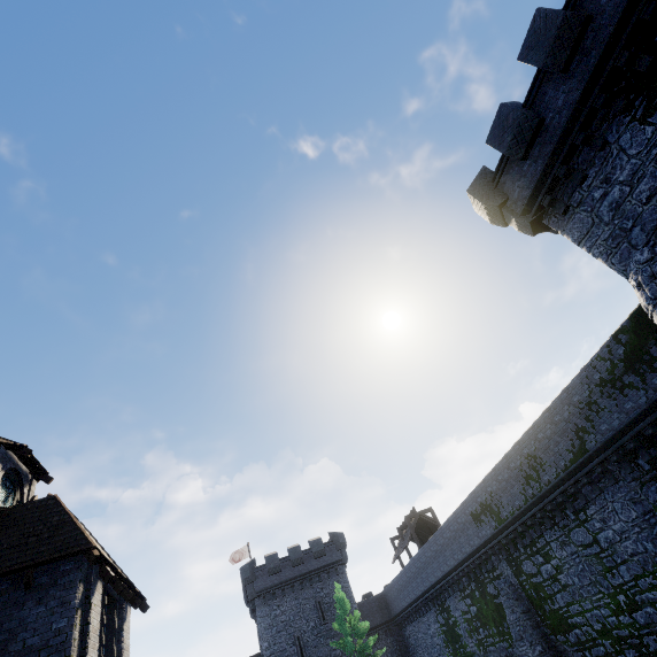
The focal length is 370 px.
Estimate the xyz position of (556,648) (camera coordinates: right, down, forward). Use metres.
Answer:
(12.20, 17.09, 18.89)

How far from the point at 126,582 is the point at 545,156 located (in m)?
21.7

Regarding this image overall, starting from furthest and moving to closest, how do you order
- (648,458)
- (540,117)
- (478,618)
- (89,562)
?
1. (478,618)
2. (648,458)
3. (540,117)
4. (89,562)

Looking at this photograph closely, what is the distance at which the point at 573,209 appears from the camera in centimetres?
1209

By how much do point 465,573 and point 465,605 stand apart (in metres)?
2.90

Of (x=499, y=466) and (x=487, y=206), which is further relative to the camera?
(x=499, y=466)

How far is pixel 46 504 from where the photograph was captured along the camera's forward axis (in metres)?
13.8

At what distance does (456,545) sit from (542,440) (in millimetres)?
12948

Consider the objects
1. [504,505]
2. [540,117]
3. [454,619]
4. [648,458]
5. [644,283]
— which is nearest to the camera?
[644,283]

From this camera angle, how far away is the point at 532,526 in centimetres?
1945

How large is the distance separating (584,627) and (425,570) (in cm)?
1514

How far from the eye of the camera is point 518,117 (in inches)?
492

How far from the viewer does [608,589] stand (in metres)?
15.8

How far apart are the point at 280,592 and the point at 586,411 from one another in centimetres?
3678

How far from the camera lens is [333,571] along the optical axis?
39.9 m

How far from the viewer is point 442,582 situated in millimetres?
28222

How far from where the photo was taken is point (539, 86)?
478 inches

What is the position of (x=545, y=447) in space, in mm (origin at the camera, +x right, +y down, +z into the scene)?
(10560, 5798, 17444)

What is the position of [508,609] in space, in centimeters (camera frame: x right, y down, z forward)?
(1061, 1652, 2093)

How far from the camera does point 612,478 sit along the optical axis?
14.8 m

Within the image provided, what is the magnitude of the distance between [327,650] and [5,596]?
115 ft

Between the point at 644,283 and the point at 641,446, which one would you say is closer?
the point at 644,283

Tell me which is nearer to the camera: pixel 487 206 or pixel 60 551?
pixel 60 551
